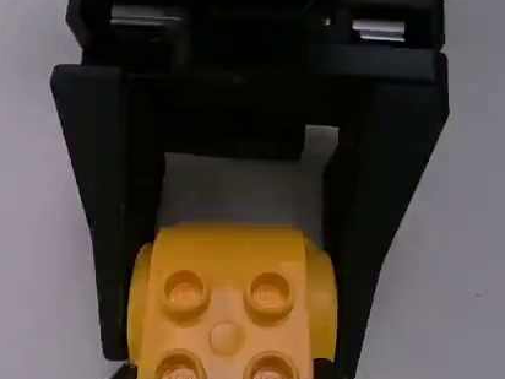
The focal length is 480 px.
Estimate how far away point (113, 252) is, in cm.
12.4
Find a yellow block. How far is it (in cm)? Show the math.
Pixel: (233, 303)
Endpoints: (139, 365), (311, 365)
Span in the image = 311 - 139 = 172 px
True span ~ 3.1 cm
Depth = focal length * true span / span in the image = 480 * 3.1 / 172 = 8.7 cm
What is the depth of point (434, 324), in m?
0.15
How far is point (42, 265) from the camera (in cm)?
16.5
